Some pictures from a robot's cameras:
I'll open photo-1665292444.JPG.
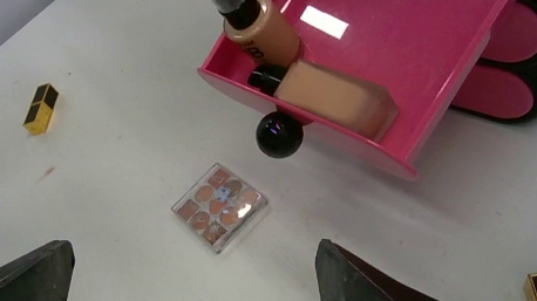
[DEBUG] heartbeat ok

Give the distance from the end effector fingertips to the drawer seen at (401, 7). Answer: roughly 242 mm
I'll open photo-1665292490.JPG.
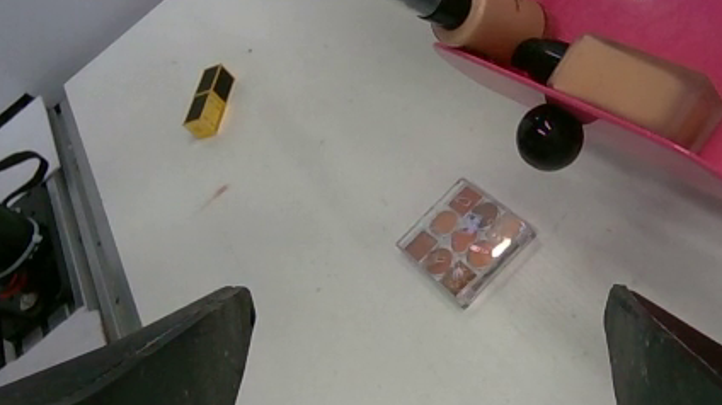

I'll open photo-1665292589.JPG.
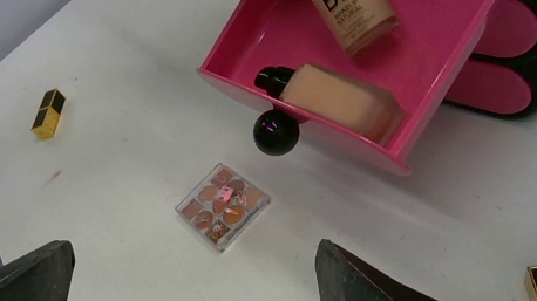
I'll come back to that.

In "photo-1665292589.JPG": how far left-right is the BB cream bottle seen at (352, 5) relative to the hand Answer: right 87 mm
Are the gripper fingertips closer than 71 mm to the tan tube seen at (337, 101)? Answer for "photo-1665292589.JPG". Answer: no
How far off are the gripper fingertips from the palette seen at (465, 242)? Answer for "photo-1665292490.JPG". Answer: roughly 280 mm
